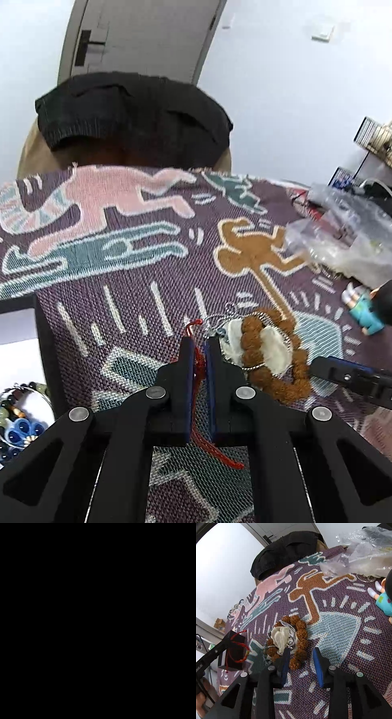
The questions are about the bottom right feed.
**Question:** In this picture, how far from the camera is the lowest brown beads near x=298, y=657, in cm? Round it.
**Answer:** About 13 cm.

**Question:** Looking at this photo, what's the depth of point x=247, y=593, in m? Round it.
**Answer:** About 1.70 m.

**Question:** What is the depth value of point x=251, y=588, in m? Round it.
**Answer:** About 1.64 m.

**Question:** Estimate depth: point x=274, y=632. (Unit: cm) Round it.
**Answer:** About 17 cm.

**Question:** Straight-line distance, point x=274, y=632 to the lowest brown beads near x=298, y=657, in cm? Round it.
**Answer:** About 7 cm.

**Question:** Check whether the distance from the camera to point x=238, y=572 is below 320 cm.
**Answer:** Yes.

